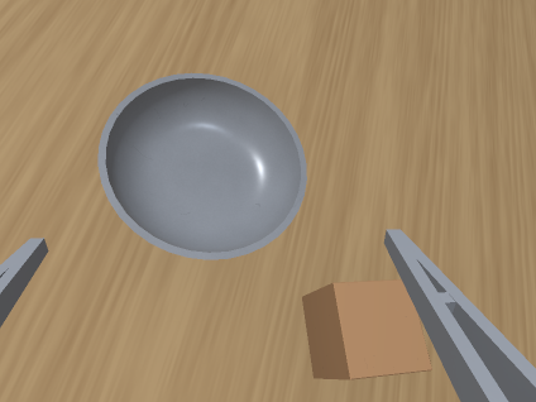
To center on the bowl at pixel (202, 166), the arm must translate left.
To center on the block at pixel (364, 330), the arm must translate right.
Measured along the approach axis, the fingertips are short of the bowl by 77 mm.
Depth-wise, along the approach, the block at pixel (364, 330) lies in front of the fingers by 6 mm.
